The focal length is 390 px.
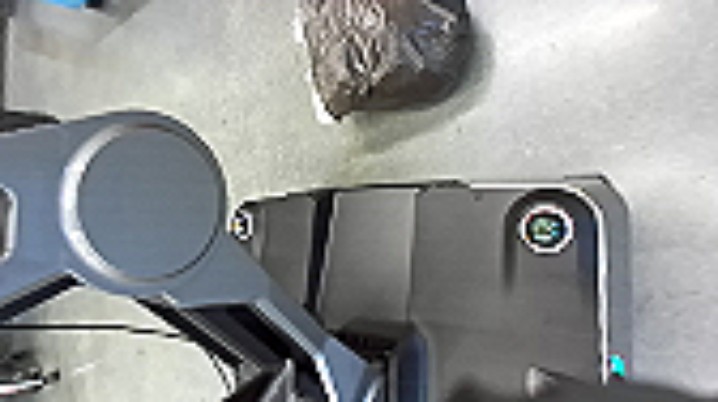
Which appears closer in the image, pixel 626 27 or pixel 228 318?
pixel 228 318

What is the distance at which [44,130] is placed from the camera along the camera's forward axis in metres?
0.238

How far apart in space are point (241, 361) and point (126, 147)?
0.257 meters

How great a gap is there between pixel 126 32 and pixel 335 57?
4.747 feet

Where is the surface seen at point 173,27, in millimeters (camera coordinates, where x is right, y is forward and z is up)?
(-702, 1462, 659)

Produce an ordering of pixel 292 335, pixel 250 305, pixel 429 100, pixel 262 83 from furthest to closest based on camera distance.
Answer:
pixel 262 83
pixel 429 100
pixel 292 335
pixel 250 305

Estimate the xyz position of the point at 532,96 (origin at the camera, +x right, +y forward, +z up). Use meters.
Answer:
(0.321, 0.712, 0.194)

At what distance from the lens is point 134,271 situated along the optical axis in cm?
26.1

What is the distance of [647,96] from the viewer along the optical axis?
2.028ft

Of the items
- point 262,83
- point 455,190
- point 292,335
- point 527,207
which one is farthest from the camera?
point 262,83

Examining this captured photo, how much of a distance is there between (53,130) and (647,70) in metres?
0.776

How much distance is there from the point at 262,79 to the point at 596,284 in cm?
102.2

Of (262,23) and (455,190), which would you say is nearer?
(455,190)

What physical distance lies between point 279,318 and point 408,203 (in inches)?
12.24

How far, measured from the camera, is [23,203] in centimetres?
22.3

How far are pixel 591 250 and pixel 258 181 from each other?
0.921 m

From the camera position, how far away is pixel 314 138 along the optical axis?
1015 mm

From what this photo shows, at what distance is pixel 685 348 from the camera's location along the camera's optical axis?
567 mm

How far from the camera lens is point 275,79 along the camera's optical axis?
111.5 cm

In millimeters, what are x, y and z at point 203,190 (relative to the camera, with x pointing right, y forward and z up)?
(-117, 292, 8)

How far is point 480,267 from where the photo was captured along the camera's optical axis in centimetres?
47.5

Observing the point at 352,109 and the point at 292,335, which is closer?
the point at 292,335

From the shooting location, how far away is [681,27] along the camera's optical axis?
598 mm
